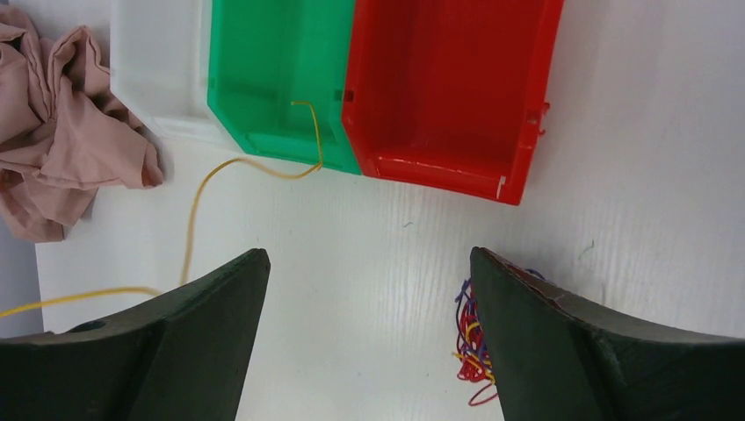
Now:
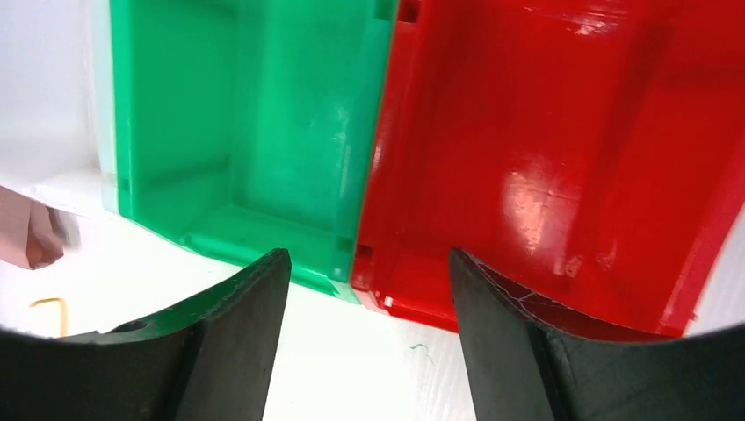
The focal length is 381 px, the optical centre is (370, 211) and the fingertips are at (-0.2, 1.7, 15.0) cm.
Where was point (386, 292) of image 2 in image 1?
[377, 149]
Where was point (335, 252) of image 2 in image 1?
[332, 102]
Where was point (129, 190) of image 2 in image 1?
[214, 87]
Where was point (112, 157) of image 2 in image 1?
[206, 66]
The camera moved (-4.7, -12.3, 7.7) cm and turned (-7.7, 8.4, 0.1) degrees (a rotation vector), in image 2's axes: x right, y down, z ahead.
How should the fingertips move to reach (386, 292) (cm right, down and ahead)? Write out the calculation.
Same point in image 1: (377, 149)
Lens distortion: small
Corrected for the turn = (377, 149) rotated by (7.7, -8.4, -0.1) degrees = (320, 94)
Parallax in y = 94 - 292 = -198 px
Pixels from centre = 94 - 211 = -117 px
Depth = (focal length * move down - pixels from centre * move ahead) / parallax = (381 * (-12.3) - (-117) * 7.7) / (-198) = (-4686.3 - (-900.9)) / (-198) = -3785.4 / (-198) = 19.1 cm
Right of the camera = (x - centre x) * depth / focal length = (386 - 370) * 19.1 / 381 = 0.8 cm
Down from the camera = (y - centre y) * depth / focal length = (292 - 211) * 19.1 / 381 = 4.1 cm
Offset = (right, down, depth) - fingertips = (0.8, 4.1, 19.1) - (-0.2, 1.7, 15.0) = (1.0, 2.4, 4.1) cm
Between the fingers? no
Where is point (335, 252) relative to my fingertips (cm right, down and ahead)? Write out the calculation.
Same point in image 1: (332, 102)
Lens distortion: small
Corrected for the turn = (332, 102) rotated by (7.7, -8.4, -0.1) degrees = (271, 40)
Parallax in y = 40 - 252 = -212 px
Pixels from centre = 40 - 211 = -171 px
Depth = (focal length * move down - pixels from centre * move ahead) / parallax = (381 * (-12.3) - (-171) * 7.7) / (-212) = (-4686.3 - (-1316.7)) / (-212) = -3369.6 / (-212) = 15.9 cm
Right of the camera = (x - centre x) * depth / focal length = (335 - 370) * 15.9 / 381 = -1.5 cm
Down from the camera = (y - centre y) * depth / focal length = (252 - 211) * 15.9 / 381 = 1.7 cm
Offset = (right, down, depth) - fingertips = (-1.5, 1.7, 15.9) - (-0.2, 1.7, 15.0) = (-1.3, 0.0, 0.9) cm
Between the fingers? maybe
